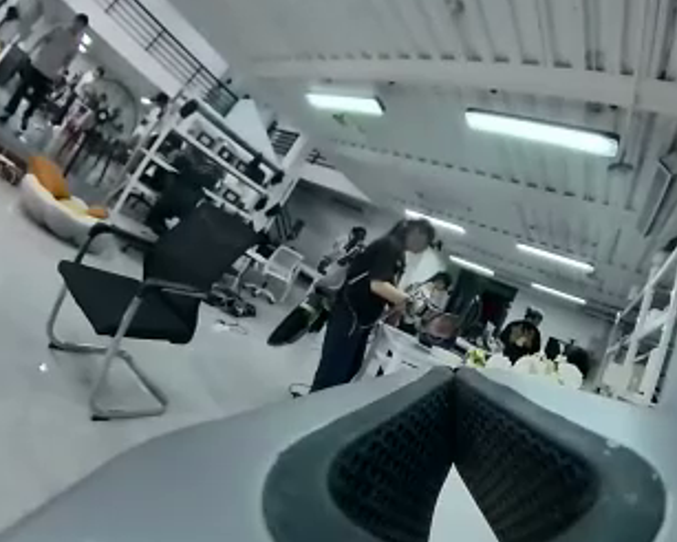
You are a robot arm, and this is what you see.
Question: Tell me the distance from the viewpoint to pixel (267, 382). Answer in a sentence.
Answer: Its depth is about 2.65 m.

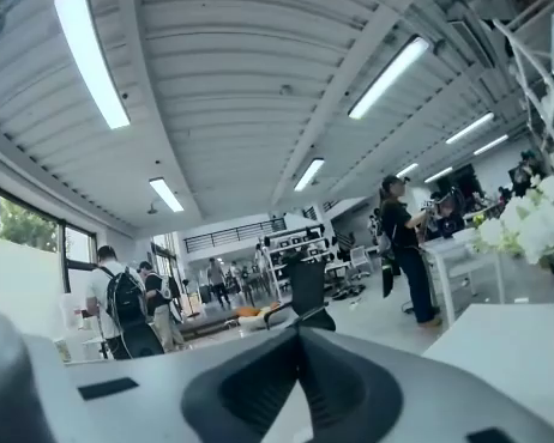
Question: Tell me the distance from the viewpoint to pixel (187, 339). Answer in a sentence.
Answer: Its depth is about 3.26 m.

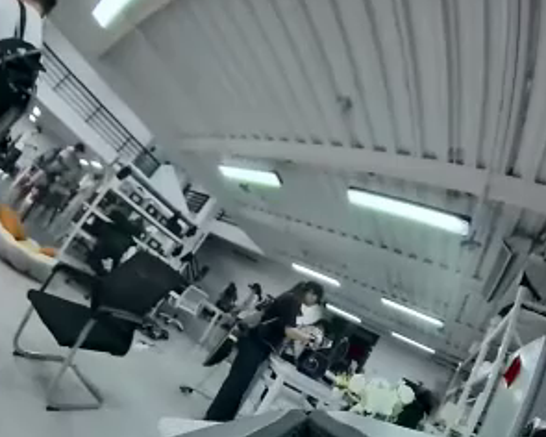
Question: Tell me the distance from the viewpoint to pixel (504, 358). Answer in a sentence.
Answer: Its depth is about 1.23 m.

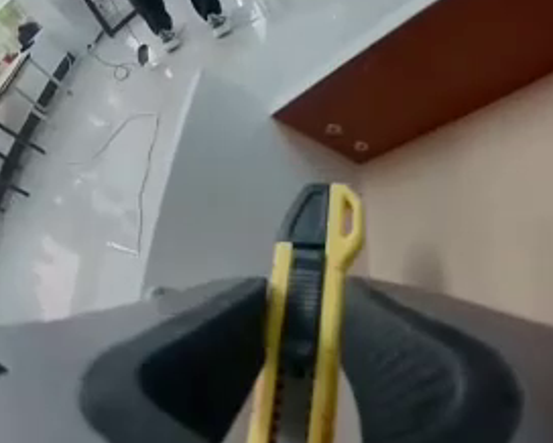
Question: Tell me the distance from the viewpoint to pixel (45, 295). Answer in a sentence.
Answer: Its depth is about 1.18 m.

